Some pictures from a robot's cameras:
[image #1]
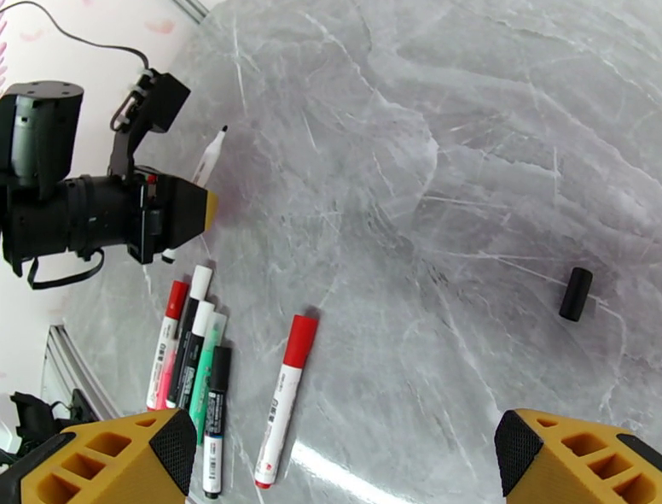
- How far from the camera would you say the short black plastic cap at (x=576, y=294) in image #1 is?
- 17.7 cm
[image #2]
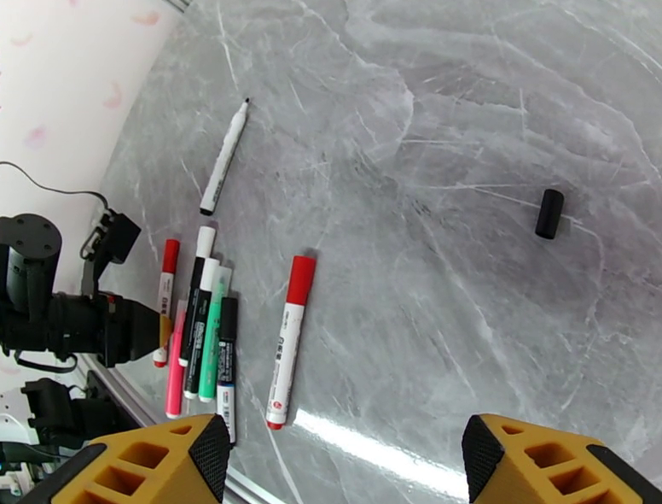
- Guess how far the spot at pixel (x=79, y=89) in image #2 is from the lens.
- 50.2 cm
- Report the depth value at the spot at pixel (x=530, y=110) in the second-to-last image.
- 23.4 cm
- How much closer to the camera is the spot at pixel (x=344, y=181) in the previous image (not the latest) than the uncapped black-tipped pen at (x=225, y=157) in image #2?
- 6.7 cm
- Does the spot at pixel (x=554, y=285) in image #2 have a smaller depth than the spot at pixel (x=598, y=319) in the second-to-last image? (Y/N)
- N
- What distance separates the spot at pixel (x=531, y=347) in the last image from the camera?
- 20.3 cm
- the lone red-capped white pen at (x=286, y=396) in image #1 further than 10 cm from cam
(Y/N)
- Y
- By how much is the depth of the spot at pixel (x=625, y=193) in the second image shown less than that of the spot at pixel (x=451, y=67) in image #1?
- 9.4 cm
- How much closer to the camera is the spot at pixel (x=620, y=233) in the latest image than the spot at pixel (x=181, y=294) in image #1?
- 15.4 cm
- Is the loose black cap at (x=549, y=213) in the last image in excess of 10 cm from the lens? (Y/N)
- Y
